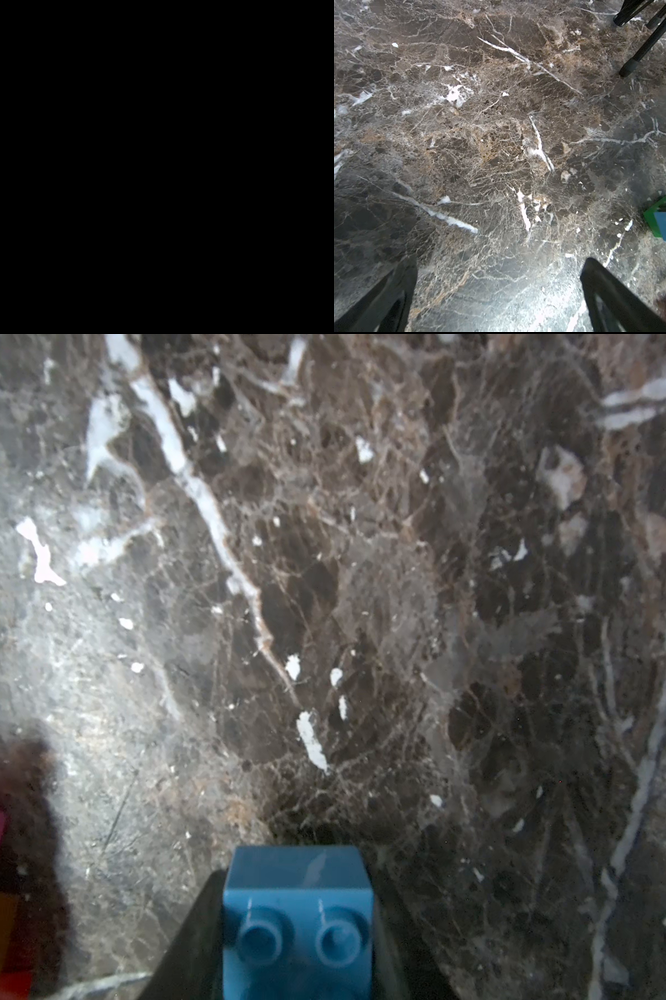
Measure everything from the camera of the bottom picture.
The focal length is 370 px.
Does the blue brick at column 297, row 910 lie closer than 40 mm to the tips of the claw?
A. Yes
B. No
A.

